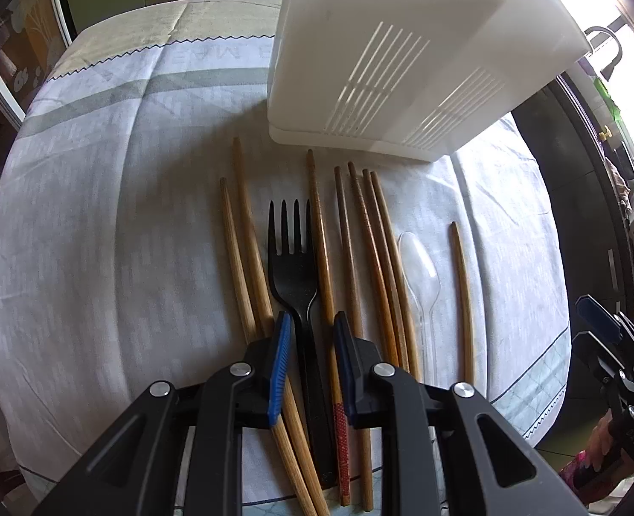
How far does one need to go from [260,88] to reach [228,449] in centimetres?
20.0

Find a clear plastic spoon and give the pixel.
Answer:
(422, 275)

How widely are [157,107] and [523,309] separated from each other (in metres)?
0.34

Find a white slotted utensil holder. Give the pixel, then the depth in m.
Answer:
[398, 62], 0.085 m

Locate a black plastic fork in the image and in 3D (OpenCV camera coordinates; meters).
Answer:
(292, 271), at (-0.012, 0.007, 0.135)

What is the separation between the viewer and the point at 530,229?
216 mm

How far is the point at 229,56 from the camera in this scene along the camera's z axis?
6.17 inches

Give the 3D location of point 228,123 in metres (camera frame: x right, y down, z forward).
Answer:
(-0.056, -0.085, 0.144)

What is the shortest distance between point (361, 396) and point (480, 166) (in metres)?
0.23

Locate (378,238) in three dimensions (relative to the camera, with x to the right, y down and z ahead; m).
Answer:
(0.036, -0.011, 0.152)

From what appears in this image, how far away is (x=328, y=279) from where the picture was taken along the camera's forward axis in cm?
13.7

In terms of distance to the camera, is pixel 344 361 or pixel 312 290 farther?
pixel 312 290

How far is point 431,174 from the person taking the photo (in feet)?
0.59

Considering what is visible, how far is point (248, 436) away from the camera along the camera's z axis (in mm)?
112

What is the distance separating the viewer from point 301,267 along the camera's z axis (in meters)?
0.14

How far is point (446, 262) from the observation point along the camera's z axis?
167 millimetres

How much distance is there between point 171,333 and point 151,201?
0.237ft

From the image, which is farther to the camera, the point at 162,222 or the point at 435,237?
the point at 435,237

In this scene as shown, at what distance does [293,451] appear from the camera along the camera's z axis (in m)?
0.12
